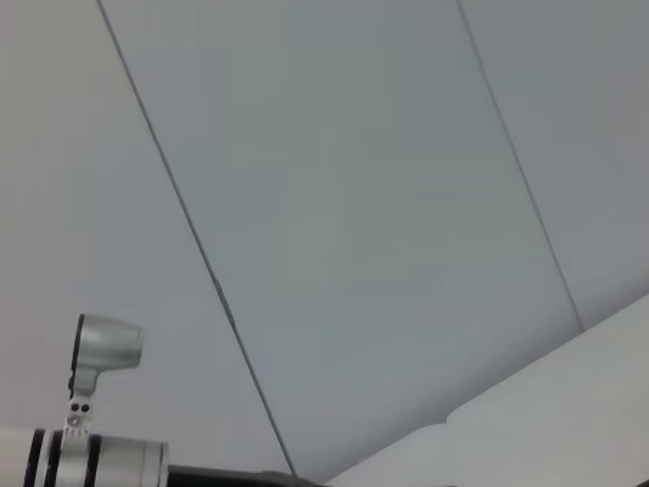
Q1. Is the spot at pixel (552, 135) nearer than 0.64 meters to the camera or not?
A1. nope

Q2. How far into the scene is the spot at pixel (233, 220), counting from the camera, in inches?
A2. 34 inches

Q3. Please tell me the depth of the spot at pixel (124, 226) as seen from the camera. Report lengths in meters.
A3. 0.83 meters

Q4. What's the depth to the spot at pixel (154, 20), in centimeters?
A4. 84 centimeters

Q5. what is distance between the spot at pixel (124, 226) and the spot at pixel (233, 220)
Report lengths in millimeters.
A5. 109 millimeters

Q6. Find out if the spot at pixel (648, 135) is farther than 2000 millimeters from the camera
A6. nope

